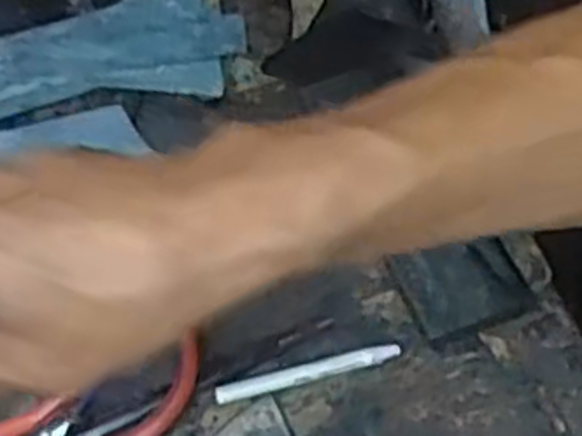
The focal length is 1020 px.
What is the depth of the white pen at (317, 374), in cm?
47.0
